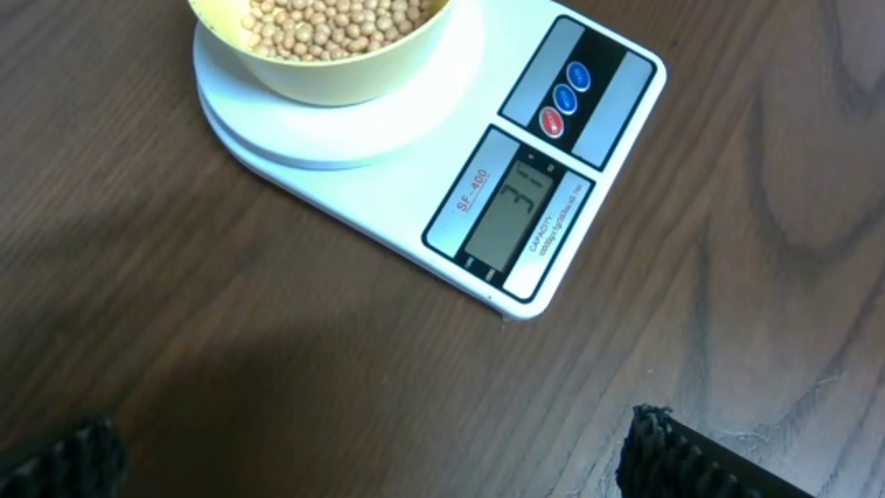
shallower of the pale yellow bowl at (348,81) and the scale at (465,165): the pale yellow bowl
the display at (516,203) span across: 1.9 centimeters
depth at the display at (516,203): 24.2 centimeters
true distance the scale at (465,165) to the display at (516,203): 2.9 centimeters
